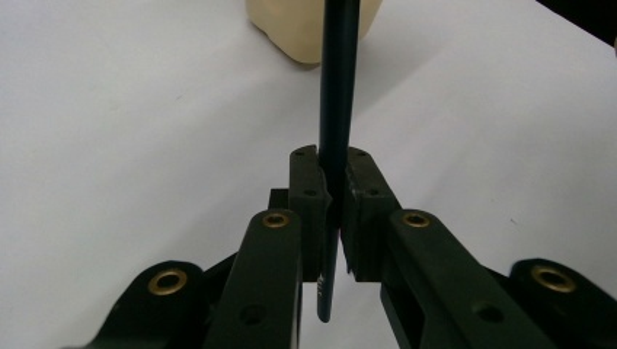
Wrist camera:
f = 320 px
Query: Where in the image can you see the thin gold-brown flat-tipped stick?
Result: I don't see the thin gold-brown flat-tipped stick anywhere in the frame.
Query: Where in the image can you see the cream container?
Result: (x=313, y=29)
Query: Find the depth of the spot at pixel (x=451, y=154).
Result: 23.3cm
Query: how far away is the thin dark blue stick from the camera in this shot
Result: 8.6cm
